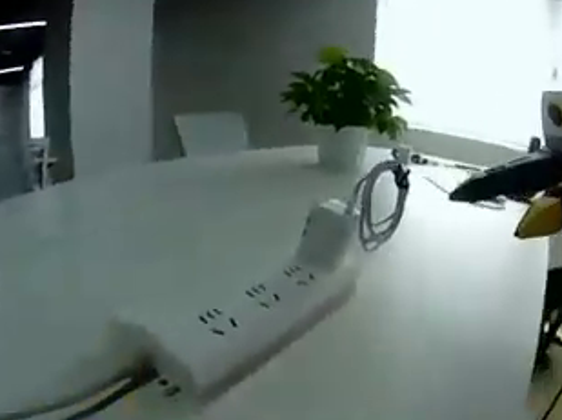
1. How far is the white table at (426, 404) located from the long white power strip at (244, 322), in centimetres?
Estimated: 12.8cm.
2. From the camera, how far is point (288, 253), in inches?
Somewhere near 17.0in.
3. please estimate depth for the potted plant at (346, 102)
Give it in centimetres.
Depth: 102.3cm.
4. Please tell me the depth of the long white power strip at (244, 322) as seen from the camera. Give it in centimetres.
About 24.5cm from the camera.
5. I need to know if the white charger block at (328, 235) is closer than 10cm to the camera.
No.
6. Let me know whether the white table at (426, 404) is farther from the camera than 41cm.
No.
